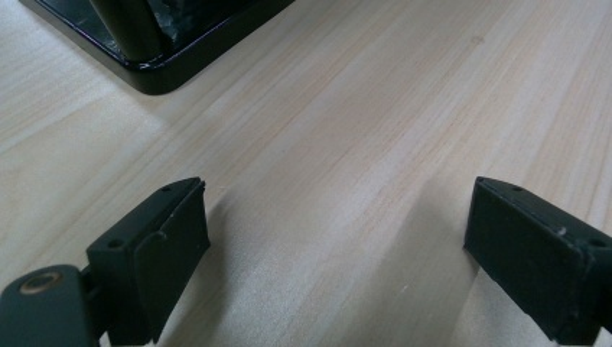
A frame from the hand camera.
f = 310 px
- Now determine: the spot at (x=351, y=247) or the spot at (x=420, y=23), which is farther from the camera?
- It's the spot at (x=420, y=23).
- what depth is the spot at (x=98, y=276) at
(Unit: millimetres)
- 59 millimetres, roughly.
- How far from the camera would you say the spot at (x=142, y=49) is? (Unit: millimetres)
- 116 millimetres, roughly.
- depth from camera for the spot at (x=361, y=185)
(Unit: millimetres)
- About 111 millimetres from the camera.
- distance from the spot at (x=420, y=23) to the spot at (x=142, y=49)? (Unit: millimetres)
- I get 125 millimetres.
